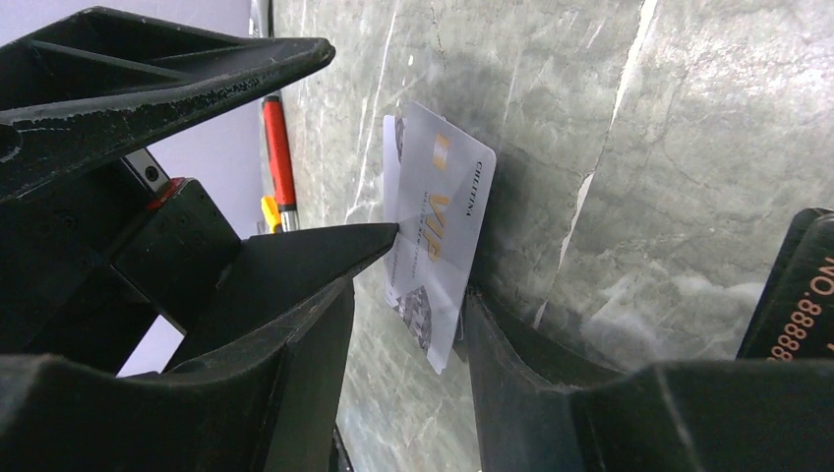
- The white card at <446, 169> — how far ahead of the fingertips along the approach axis? In millimeters, please. Answer in a sentence.
- The forward offset of the white card at <446, 169> from the gripper's fingertips along the gripper's pointing direction is 24 mm.
- What lateral correction lines the TCP up with the white card at <446, 169>? In millimeters, please. Answer in a sentence.
- The horizontal offset in the image from the tool tip to the white card at <446, 169> is 13 mm right.
